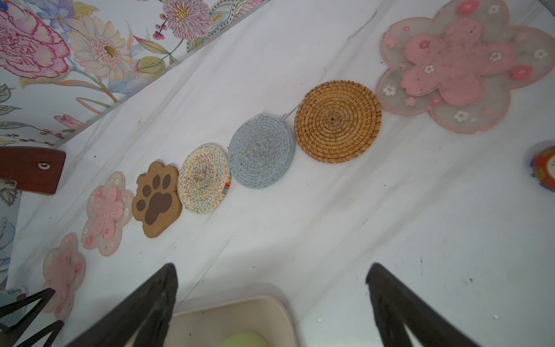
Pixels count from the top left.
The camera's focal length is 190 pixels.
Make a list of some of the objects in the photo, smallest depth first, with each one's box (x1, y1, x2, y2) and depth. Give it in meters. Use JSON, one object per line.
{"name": "pink flower-shaped coaster", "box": [376, 0, 555, 134], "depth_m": 0.213}
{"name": "beige plastic tray", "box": [164, 296, 297, 347], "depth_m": 0.234}
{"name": "brown woven rattan coaster", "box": [295, 81, 381, 163], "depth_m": 0.252}
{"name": "blue woven coaster", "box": [228, 114, 295, 189], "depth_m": 0.285}
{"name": "multicolored woven coaster", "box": [178, 144, 231, 214], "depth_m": 0.315}
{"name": "brown paw-shaped coaster", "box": [132, 161, 182, 238], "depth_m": 0.346}
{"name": "pink flower-shaped coaster", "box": [81, 172, 134, 256], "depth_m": 0.400}
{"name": "pink flower-shaped coaster", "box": [43, 232, 86, 321], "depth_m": 0.416}

